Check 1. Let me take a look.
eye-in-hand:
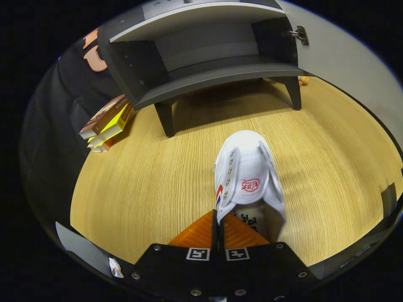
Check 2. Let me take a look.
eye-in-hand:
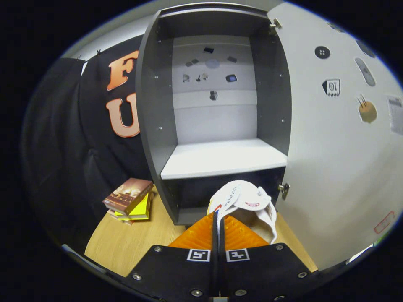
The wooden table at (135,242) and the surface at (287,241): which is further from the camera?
The wooden table at (135,242)
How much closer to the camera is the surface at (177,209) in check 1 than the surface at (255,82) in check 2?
272 millimetres
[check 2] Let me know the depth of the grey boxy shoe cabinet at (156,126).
~342 millimetres
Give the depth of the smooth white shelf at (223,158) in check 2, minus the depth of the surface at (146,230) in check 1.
189 millimetres
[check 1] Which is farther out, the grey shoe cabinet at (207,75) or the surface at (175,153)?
The surface at (175,153)
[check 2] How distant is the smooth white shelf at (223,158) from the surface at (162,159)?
~172 millimetres
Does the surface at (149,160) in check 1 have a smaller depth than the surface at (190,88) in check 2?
Yes
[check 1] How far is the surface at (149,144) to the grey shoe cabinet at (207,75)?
~235 millimetres
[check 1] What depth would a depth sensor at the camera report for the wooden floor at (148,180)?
~269 millimetres
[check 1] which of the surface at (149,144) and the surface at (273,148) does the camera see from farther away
The surface at (149,144)
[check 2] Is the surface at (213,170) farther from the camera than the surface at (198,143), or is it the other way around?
The surface at (198,143)
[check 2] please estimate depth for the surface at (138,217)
~477 millimetres
